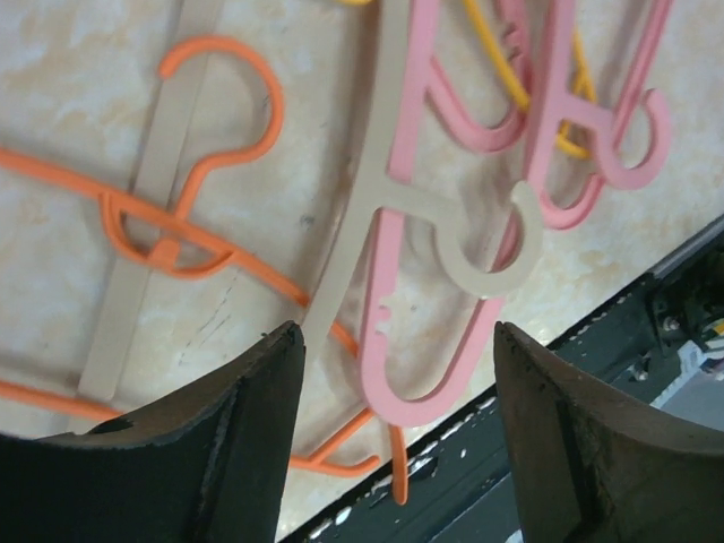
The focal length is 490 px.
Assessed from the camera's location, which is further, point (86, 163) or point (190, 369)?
point (190, 369)

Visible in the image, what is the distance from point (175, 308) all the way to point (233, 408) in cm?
17.4

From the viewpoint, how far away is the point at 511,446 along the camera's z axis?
0.124 m

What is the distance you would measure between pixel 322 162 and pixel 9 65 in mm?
140

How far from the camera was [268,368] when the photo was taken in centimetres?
11.2

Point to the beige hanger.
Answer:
(384, 195)

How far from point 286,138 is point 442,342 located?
163mm

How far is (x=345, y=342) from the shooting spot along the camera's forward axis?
28.2cm

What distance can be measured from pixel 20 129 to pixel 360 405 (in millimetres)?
220

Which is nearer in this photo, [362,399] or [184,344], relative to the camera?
[184,344]

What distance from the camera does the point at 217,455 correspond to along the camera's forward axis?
82 millimetres

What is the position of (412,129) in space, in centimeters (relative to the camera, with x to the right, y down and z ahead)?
(2.8, -7.8, 26.7)

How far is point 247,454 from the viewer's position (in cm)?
9.7

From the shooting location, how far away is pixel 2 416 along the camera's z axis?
0.736 feet

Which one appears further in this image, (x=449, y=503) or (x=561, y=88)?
(x=449, y=503)

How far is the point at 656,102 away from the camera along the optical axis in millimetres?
343

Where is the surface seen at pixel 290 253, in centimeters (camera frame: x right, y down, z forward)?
(-3.9, -1.0, 27.1)

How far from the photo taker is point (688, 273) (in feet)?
1.405
